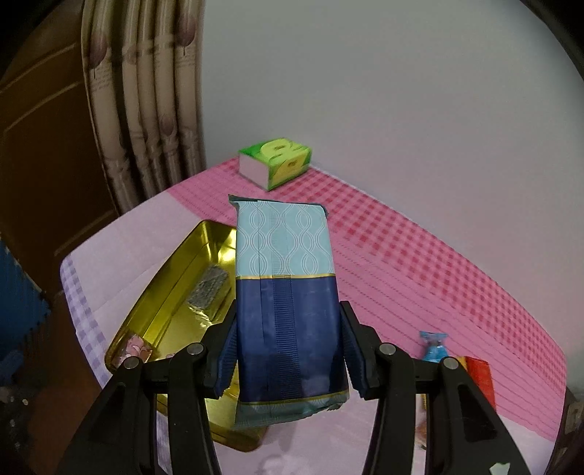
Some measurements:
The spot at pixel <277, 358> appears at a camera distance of 3.6 inches.
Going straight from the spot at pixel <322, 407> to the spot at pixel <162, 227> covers 14.4 inches.
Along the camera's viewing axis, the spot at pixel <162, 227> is 13.4 inches out.
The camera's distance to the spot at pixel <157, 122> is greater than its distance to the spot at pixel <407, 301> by 11.8 inches.
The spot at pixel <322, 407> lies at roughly 3.3 inches from the camera.
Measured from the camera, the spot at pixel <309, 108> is 17.6 inches away.
